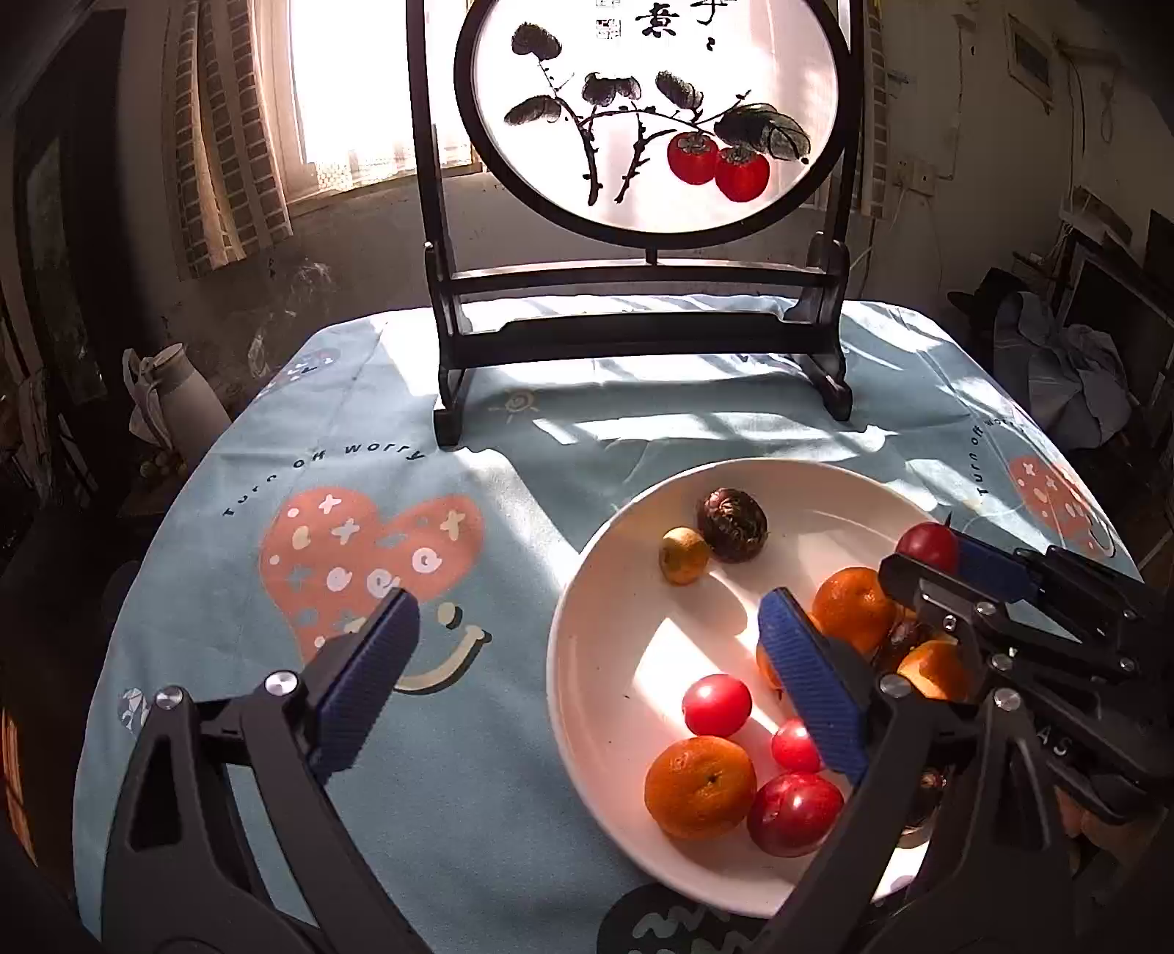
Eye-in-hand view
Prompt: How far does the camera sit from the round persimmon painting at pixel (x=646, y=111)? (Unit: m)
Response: 0.255 meters

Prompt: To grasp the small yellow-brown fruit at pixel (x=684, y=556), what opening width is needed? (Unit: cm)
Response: 2.9 centimeters

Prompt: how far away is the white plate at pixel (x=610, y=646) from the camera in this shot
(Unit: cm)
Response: 20.4 centimeters

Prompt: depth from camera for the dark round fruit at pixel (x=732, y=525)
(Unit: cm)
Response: 23.8 centimeters

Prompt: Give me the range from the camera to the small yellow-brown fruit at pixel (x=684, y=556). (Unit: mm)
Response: 228 millimeters

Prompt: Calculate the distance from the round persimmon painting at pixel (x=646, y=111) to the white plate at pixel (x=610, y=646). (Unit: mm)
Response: 353 millimeters

